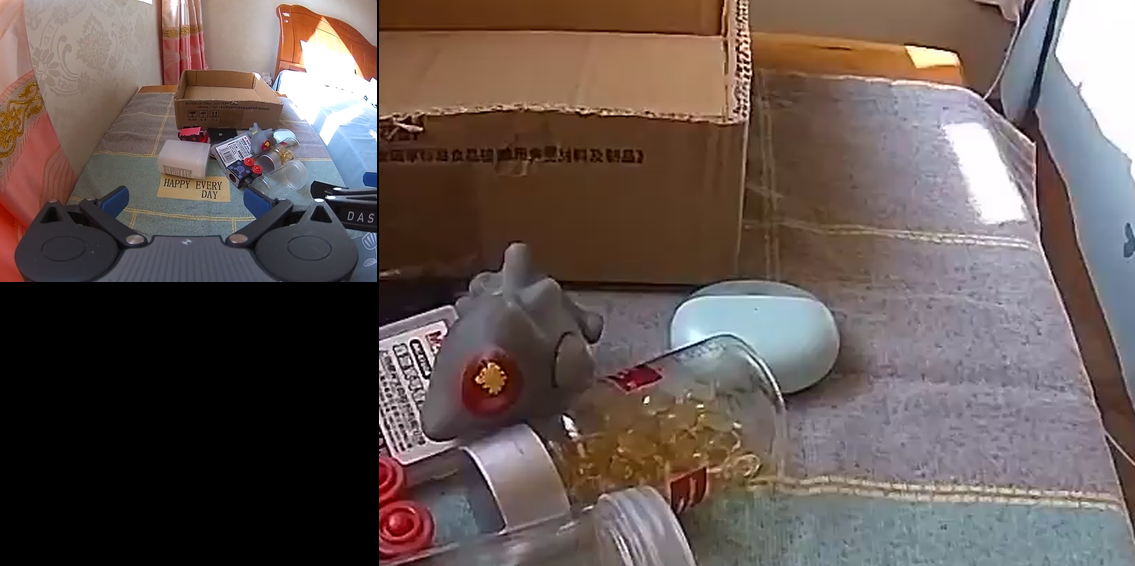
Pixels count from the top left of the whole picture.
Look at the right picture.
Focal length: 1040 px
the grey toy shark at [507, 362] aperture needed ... 59 millimetres
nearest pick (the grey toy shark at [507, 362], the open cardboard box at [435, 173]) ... The grey toy shark
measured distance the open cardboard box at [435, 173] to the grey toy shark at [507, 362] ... 112 millimetres
